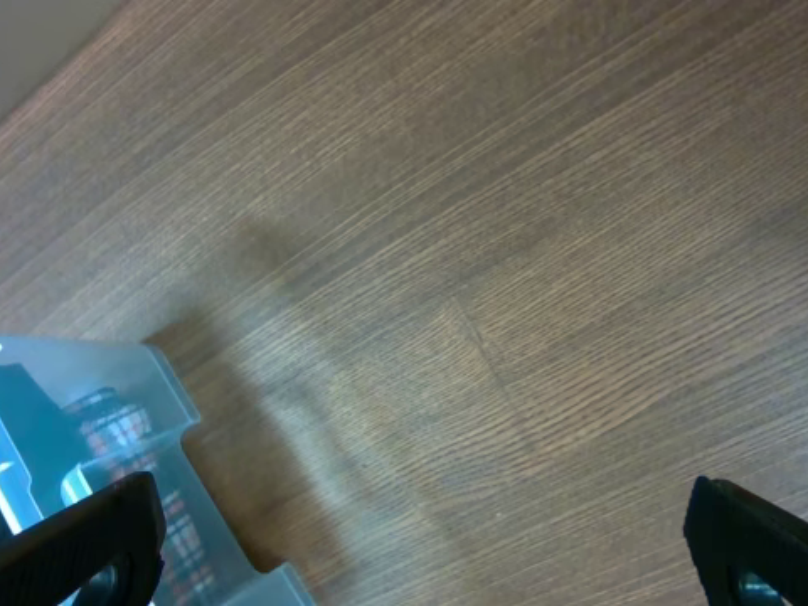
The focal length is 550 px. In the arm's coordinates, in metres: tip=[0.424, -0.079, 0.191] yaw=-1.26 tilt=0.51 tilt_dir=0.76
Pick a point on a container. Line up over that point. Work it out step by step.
Container: pixel (74, 413)
Where the gripper would land: (528, 376)
Gap right in the image: about -0.236 m
Gap up in the image: about -0.022 m
Image right, in the arm's axes = (cos(yaw), sin(yaw)) = (cos(-1.26), sin(-1.26)) = (0.306, -0.952)
Image up, in the arm's axes = (-sin(yaw), cos(yaw)) = (0.952, 0.306)
Move = gap right * image right + gap up * image up = -0.236 * (0.306, -0.952) + (-0.022) * (0.952, 0.306) = (-0.093, 0.218) m
Target = tip + move = (0.424, -0.079) + (-0.093, 0.218) = (0.331, 0.139) m
Distance to move = sqrt((-0.093)^2 + 0.218^2) = 0.237 m
Already lined up (within 0.02 m)? 0.237 >= 0.02, so no
